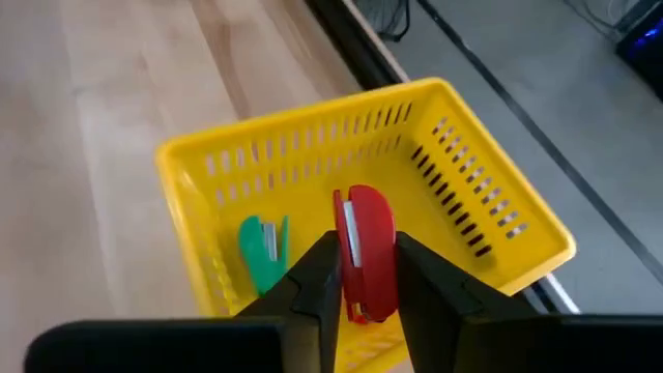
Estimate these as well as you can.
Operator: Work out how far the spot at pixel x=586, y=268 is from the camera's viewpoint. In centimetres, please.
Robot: 124 centimetres
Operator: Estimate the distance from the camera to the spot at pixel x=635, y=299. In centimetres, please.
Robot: 121 centimetres
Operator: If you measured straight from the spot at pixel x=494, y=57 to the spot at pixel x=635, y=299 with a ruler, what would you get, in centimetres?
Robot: 134 centimetres
